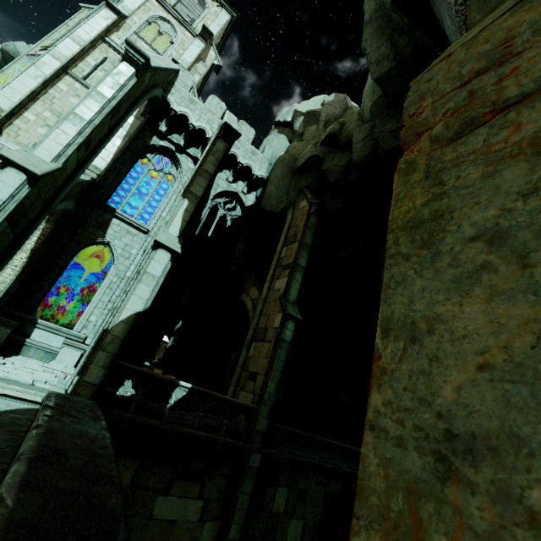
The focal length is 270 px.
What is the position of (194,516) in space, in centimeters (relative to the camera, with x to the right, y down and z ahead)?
(-229, 744, 817)

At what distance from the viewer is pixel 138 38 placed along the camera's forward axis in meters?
17.0

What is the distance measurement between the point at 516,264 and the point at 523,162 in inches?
12.9

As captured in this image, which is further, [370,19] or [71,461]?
[370,19]

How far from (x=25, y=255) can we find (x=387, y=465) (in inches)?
587

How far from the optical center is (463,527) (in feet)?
1.67

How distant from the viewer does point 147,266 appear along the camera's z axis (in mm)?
8727

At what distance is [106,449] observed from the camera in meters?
2.78

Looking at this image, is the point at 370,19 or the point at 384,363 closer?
the point at 384,363

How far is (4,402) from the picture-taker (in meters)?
4.59

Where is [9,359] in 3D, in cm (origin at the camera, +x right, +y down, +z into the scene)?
(-933, 319, 968)

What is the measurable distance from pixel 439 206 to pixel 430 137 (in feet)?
1.30

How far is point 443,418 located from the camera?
620mm

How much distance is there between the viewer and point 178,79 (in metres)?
16.5

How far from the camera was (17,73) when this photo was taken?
1245 centimetres

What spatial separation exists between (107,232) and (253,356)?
9590 mm

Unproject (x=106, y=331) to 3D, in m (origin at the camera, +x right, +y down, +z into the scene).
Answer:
(-4.72, 1.77, 7.80)

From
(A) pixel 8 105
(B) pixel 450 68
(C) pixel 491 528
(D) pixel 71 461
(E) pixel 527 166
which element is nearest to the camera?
(C) pixel 491 528

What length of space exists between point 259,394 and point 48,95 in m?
17.4

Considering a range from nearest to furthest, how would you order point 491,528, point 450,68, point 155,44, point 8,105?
1. point 491,528
2. point 450,68
3. point 8,105
4. point 155,44

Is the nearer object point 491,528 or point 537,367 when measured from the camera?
point 491,528

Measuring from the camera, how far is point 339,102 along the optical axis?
816 inches

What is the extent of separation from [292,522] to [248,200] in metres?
16.8
